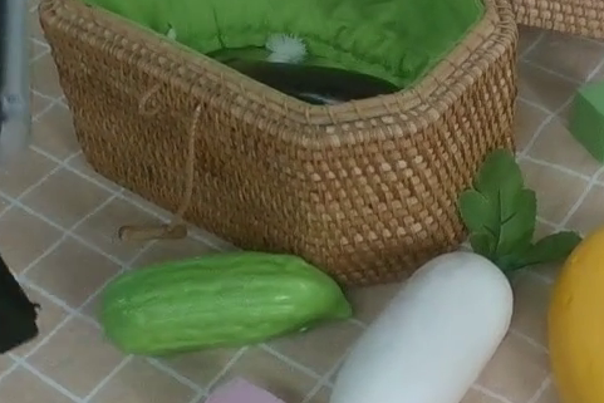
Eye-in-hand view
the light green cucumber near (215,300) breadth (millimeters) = 50
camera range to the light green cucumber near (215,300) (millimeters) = 589
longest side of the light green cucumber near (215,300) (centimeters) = 12.4
